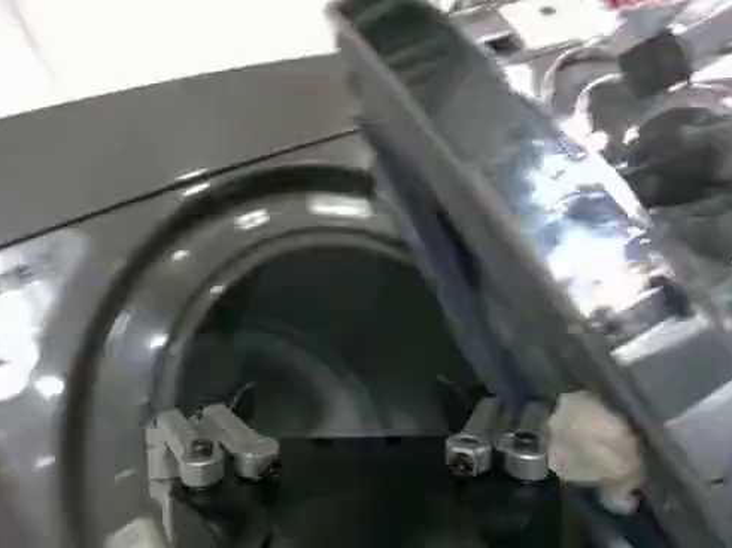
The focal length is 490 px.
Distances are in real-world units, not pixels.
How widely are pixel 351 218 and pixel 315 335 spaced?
0.140m

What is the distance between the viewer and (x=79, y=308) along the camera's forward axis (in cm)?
41.8

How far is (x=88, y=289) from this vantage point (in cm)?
42.7

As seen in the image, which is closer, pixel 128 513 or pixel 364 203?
pixel 128 513

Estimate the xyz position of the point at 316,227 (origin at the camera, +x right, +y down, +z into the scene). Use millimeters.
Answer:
(-55, -52, 539)

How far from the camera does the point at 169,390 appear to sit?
16.25 inches

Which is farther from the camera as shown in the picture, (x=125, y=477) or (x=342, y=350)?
(x=342, y=350)

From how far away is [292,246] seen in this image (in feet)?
1.700

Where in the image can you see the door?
(553, 224)

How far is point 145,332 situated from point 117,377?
1.75 inches

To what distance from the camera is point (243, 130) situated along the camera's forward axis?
575 millimetres

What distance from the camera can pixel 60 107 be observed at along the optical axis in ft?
1.605

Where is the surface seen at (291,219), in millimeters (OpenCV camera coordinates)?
(-82, -59, 534)

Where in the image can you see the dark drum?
(300, 343)

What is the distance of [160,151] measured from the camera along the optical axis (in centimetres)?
51.5

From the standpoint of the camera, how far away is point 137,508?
388 mm

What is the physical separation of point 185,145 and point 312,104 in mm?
187

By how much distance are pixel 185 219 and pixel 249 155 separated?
0.409 ft
